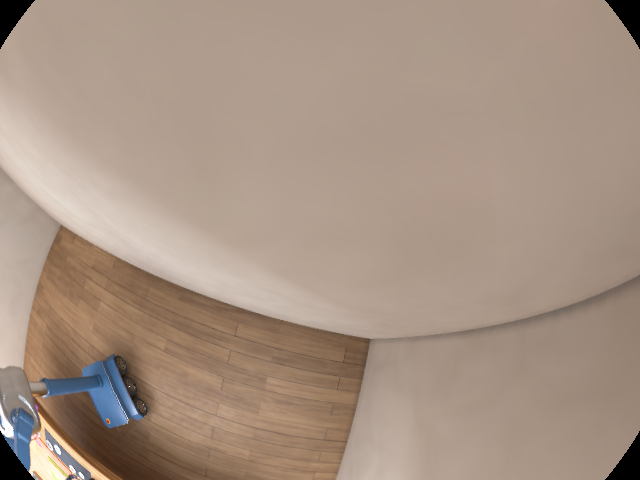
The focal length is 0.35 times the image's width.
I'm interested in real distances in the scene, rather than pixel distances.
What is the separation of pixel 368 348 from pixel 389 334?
2.043ft

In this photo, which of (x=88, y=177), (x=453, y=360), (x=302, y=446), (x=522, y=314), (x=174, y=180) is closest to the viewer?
(x=174, y=180)

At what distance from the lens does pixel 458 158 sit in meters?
0.134

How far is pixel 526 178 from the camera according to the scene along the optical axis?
4.78 inches

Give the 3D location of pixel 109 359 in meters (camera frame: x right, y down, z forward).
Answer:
(-1.725, 0.979, 1.066)

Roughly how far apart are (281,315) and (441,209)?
4.379ft

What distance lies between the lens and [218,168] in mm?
204

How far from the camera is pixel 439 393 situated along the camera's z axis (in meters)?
0.743

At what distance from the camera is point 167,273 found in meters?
1.143

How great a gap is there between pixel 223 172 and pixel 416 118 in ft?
0.601

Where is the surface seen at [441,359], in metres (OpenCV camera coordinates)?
(0.566, 0.557, 0.838)

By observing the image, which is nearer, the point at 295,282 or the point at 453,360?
the point at 295,282

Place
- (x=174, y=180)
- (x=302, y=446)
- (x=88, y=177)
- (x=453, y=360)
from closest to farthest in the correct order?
(x=174, y=180)
(x=88, y=177)
(x=453, y=360)
(x=302, y=446)

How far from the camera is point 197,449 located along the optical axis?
107.2 centimetres

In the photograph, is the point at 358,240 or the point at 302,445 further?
the point at 302,445

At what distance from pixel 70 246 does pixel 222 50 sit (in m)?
3.220

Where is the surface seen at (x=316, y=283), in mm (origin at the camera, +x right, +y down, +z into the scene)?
(-8, 96, 492)

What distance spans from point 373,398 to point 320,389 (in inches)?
17.36

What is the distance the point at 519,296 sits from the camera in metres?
0.333

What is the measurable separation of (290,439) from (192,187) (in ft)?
6.425

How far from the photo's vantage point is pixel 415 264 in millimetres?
302

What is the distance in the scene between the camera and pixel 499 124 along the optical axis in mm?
97
